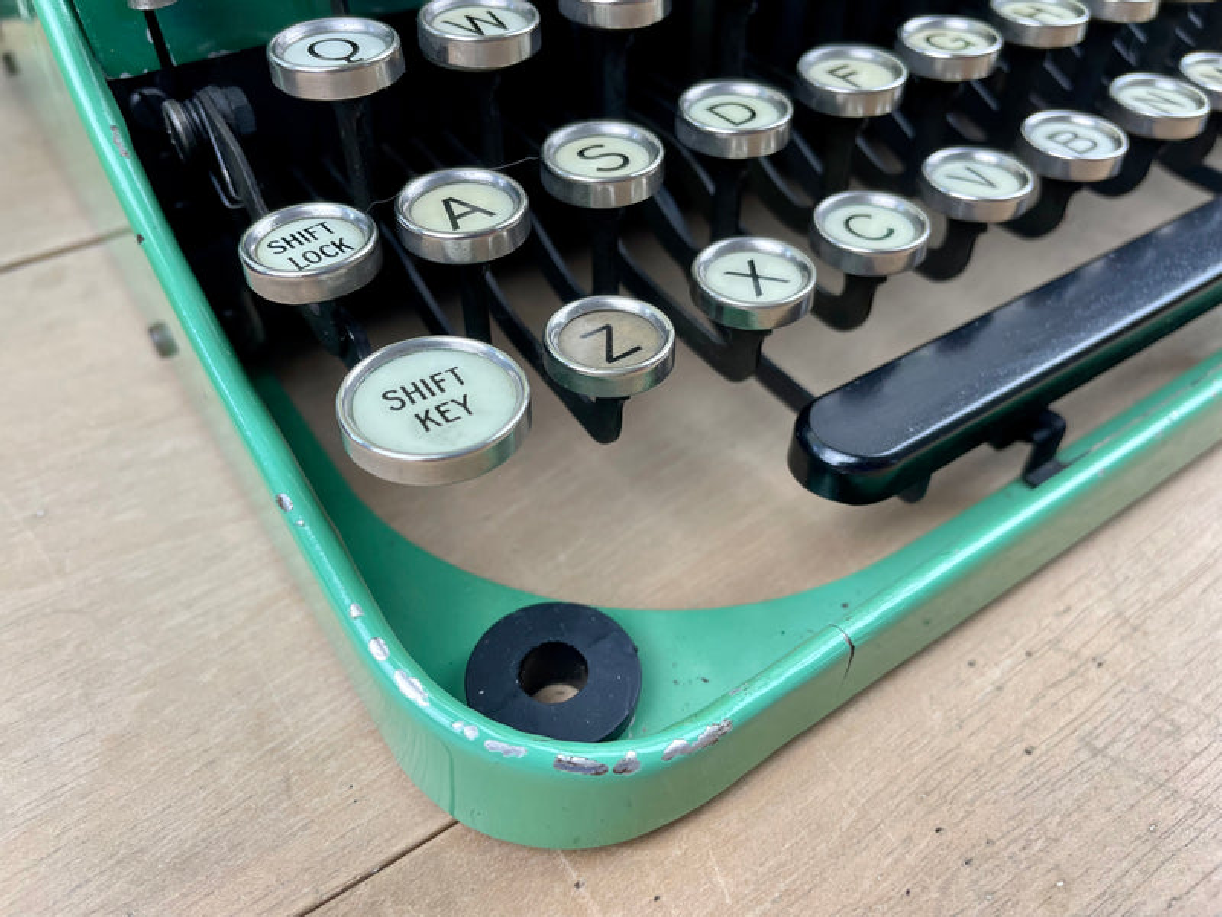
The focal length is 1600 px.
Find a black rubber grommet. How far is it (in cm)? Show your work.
Position in the image: (552, 662)
Endpoints: (468, 662), (639, 680)
Apparent size = sqrt((639 - 468)^2 + (680 - 662)^2) = 172 px
Physical size ≈ 1.9 cm
Depth = focal length * physical size / apparent size = 1600 * 1.9 / 172 = 17.7 cm
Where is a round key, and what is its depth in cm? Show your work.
Position in the image: (433, 410)
Endpoints: (338, 419), (529, 401)
Apparent size = sqrt((529 - 338)^2 + (419 - 401)^2) = 192 px
Physical size ≈ 2.0 cm
Depth = focal length * physical size / apparent size = 1600 * 2.0 / 192 = 16.7 cm
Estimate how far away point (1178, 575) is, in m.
0.203
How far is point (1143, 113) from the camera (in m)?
0.222
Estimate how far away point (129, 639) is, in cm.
19.7
